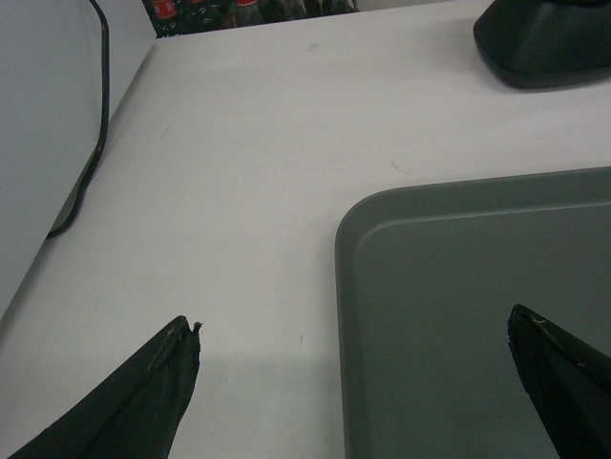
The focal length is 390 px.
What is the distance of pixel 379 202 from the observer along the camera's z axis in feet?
0.674

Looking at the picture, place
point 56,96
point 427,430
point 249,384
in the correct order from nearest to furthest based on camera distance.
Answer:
point 427,430
point 249,384
point 56,96

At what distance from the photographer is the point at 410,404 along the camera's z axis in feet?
0.499

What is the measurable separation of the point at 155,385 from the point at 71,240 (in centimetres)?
20.5

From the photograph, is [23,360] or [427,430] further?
[23,360]

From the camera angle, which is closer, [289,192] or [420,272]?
[420,272]

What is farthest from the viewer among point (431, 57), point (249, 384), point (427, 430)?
point (431, 57)

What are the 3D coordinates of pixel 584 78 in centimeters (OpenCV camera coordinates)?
(20.1, -11.5, 27.6)

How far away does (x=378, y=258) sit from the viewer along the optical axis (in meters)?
0.198

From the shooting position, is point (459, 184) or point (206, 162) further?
point (206, 162)

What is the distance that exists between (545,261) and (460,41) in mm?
249

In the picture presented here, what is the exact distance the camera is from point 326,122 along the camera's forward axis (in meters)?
0.291

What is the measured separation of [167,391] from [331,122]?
0.243 meters

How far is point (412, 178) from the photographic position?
0.241m

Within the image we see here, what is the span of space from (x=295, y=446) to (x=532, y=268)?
0.136 m

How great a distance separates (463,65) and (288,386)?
0.964 ft

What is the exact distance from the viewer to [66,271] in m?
0.227

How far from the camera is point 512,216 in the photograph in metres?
0.203

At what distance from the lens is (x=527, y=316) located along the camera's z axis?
0.092 metres

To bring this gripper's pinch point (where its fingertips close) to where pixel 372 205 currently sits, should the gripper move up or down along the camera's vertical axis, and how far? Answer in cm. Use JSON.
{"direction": "up", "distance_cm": 3.9}

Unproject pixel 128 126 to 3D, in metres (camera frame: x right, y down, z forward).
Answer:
(-0.152, -0.092, 0.322)

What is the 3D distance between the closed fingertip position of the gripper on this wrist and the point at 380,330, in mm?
79

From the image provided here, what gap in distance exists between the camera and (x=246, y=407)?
6.44 inches

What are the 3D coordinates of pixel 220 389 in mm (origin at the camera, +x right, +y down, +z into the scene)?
(-40, 68, 170)

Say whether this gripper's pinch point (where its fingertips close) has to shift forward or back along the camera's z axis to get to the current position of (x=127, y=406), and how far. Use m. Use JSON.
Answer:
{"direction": "back", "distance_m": 0.030}

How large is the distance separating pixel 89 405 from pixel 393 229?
16.6cm

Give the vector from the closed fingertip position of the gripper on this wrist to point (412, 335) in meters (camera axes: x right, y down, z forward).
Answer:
(0.037, 0.021, 0.070)
